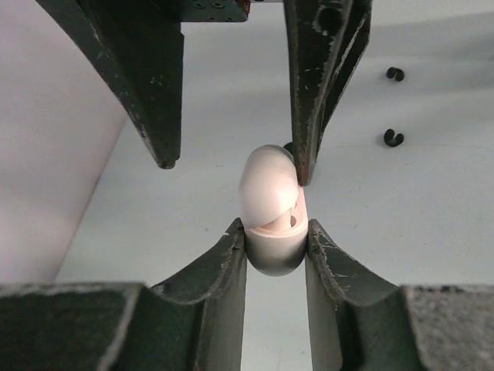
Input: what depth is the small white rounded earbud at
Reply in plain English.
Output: In this image, the depth of the small white rounded earbud is roughly 4.7 in.
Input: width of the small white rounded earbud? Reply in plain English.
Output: The small white rounded earbud has a width of 1.0 in.
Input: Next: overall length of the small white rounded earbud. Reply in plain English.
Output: At its longest, the small white rounded earbud measures roughly 2.1 in.
